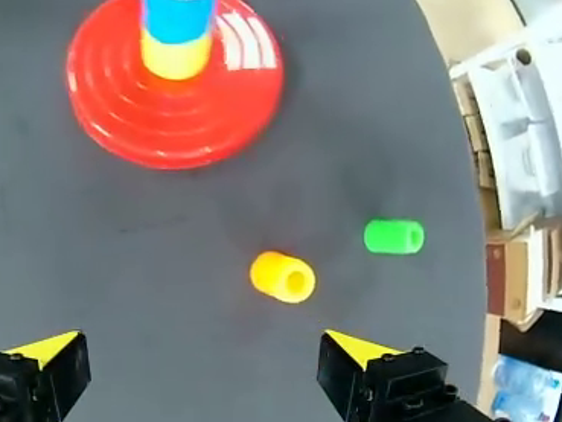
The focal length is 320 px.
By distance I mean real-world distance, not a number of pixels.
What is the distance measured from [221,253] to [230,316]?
0.05 m

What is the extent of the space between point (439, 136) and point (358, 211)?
139mm

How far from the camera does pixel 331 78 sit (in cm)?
27.7

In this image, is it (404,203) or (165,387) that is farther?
(404,203)

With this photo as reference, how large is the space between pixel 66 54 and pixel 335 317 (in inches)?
12.63

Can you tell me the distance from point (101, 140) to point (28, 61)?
0.382 ft

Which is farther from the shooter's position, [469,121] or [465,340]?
[469,121]

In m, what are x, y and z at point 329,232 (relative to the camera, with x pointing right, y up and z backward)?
(0.041, -0.017, -0.265)

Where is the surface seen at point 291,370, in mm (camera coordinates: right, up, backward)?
(14, -133, -248)

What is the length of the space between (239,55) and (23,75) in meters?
0.18

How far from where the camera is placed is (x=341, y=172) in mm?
272

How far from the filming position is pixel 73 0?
203 mm

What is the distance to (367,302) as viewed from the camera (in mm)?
274

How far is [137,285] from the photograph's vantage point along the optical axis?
214 mm

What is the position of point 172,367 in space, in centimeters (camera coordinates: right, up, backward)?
(-7.9, -12.2, -21.7)

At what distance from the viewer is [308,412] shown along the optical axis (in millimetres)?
252

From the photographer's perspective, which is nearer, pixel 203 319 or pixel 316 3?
pixel 203 319

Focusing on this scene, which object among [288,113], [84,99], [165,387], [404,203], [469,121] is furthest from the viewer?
[469,121]

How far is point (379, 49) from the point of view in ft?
0.98

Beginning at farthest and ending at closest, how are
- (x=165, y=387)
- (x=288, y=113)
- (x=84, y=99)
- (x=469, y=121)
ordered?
1. (x=469, y=121)
2. (x=288, y=113)
3. (x=165, y=387)
4. (x=84, y=99)

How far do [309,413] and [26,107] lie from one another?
36.3cm

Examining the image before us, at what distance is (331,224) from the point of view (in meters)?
0.27

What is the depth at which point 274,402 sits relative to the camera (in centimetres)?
24.2
